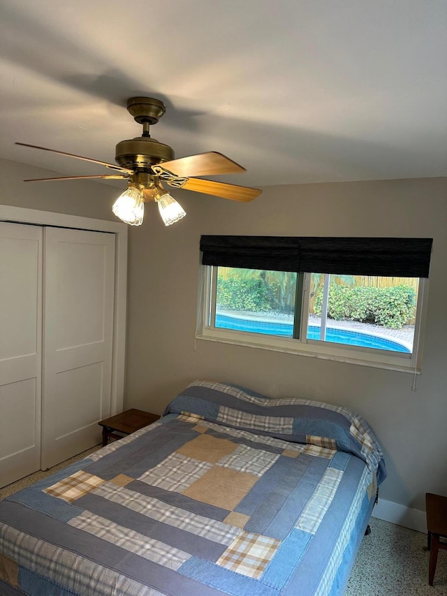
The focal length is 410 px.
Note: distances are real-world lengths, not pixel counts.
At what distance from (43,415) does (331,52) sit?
3049mm

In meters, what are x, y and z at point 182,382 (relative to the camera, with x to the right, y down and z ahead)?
(-0.35, 0.72, 3.48)

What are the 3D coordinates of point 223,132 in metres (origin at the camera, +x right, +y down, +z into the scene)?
(0.00, -0.76, 1.86)

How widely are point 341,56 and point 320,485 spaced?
1.95 m

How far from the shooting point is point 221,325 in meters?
3.45

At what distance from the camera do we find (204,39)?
108 centimetres

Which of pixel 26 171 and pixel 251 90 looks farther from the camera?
pixel 26 171

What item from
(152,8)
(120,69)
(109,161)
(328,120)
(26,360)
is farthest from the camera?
(26,360)

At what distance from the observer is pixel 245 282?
10.9ft

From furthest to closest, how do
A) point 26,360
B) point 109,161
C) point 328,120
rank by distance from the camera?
1. point 26,360
2. point 109,161
3. point 328,120

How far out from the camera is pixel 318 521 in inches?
73.2

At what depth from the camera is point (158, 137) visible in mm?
1979

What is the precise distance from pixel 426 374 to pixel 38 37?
8.58 ft

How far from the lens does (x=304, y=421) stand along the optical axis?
8.68ft

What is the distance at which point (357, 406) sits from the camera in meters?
2.79

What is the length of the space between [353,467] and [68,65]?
7.76 ft

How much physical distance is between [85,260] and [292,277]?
167 cm

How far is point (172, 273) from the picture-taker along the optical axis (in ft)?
11.4

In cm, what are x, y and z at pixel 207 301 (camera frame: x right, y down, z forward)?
(-14, 3, 346)

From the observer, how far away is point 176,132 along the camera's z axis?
1886 millimetres

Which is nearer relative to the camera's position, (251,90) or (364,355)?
(251,90)

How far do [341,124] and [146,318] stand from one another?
8.07 ft

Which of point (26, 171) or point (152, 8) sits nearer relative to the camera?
point (152, 8)
